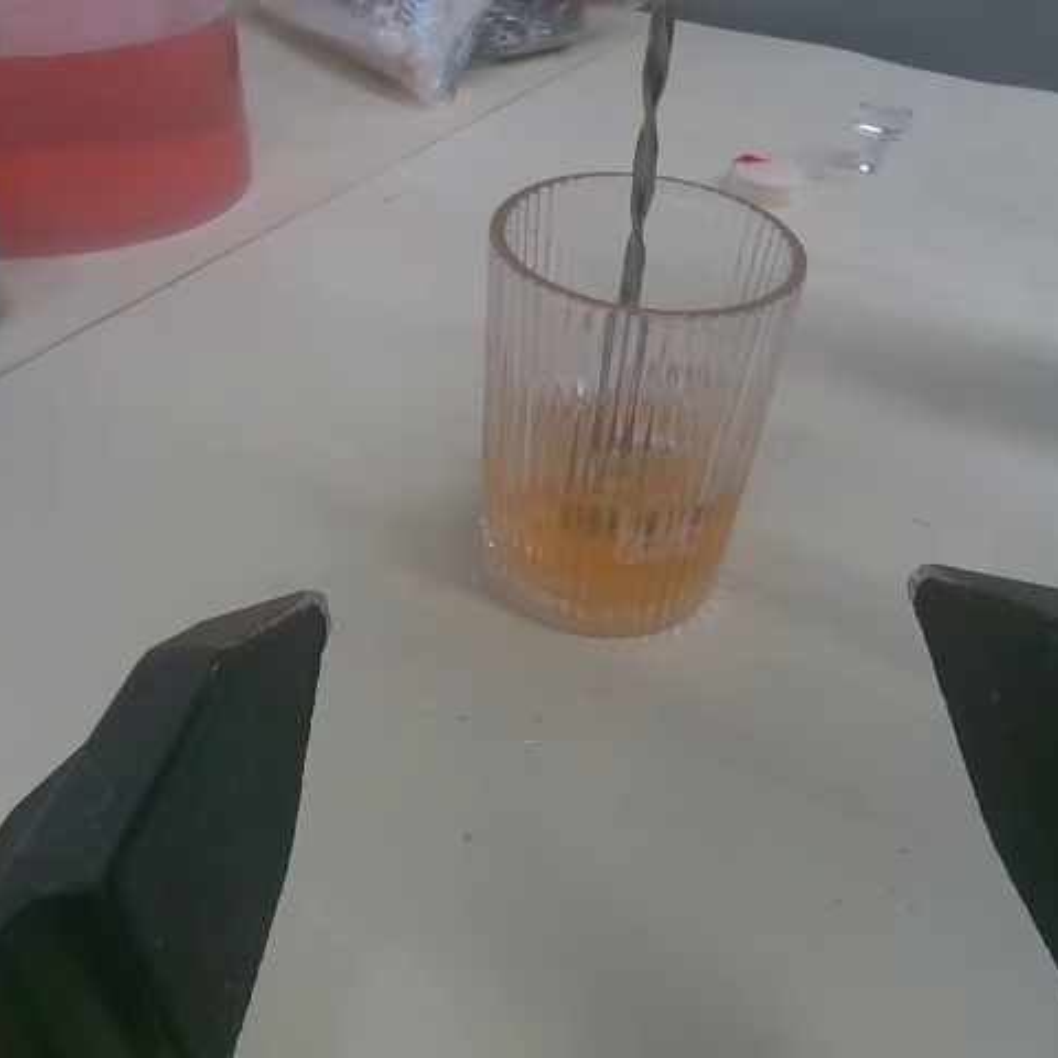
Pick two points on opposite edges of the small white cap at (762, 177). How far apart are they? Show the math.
Physical span ≈ 3.6 cm
Edge pixels: (731, 162), (797, 195)
Span in the image = √((797 - 731)² + (195 - 162)²) = 74 px
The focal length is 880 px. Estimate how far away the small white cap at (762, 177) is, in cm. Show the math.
Depth = focal length × physical span / span in the image = 880 × 3.6 / 74 = 42.8 cm
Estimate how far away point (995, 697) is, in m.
0.084
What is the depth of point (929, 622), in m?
0.098
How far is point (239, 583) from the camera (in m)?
0.224
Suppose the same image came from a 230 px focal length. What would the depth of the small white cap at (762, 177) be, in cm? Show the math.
Depth = focal length × physical span / span in the image = 230 × 3.6 / 74 = 11.2 cm
